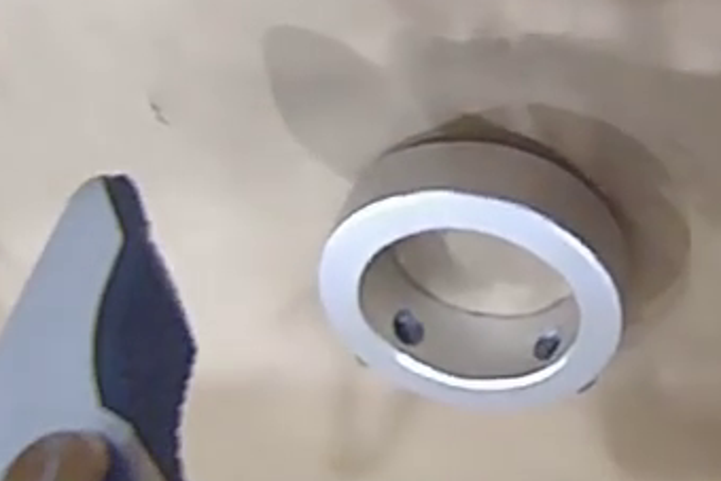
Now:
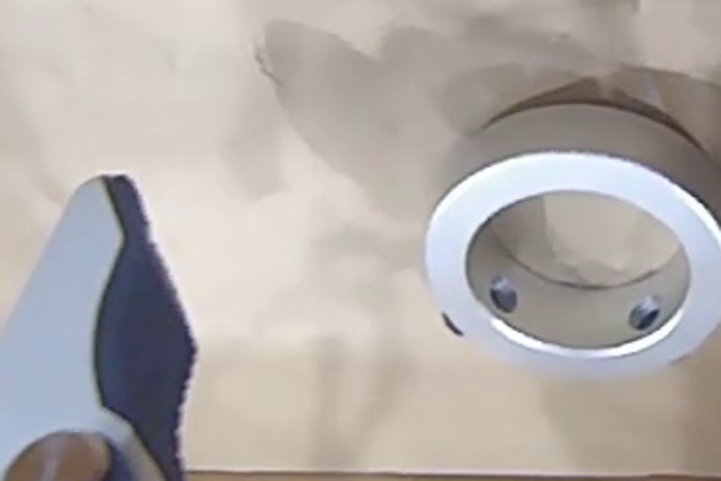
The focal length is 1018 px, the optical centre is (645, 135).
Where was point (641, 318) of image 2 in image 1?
[544, 349]
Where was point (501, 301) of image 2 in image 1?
[406, 334]
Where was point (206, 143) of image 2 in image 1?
hidden
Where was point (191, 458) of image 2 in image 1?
out of view
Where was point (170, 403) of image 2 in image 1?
on the gripper
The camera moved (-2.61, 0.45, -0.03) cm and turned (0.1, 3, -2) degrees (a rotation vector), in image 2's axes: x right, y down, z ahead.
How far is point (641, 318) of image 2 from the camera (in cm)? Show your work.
In image 1: (544, 349)
Lens distortion: small
Without the rotation = (544, 349) rotated by (-0.1, -3, 2) degrees = (482, 348)
Disparity in x = 482 - 641 = -159 px
Pixels from centre = 482 - 645 = -163 px
Depth = (focal length · move right - pixels from centre · move ahead) / disparity = (1018 · (-2.61) - (-163) · (-0.03)) / (-159) = (-2656.98 - 4.89) / (-159) = -2661.87 / (-159) = 16.7 cm
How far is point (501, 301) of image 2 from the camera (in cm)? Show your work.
In image 1: (406, 334)
Lens distortion: small
Without the rotation = (406, 334) rotated by (-0.1, -3, 2) degrees = (342, 329)
Disparity in x = 342 - 501 = -159 px
Pixels from centre = 342 - 645 = -303 px
Depth = (focal length · move right - pixels from centre · move ahead) / disparity = (1018 · (-2.61) - (-303) · (-0.03)) / (-159) = (-2656.98 - 9.09) / (-159) = -2666.07 / (-159) = 16.8 cm
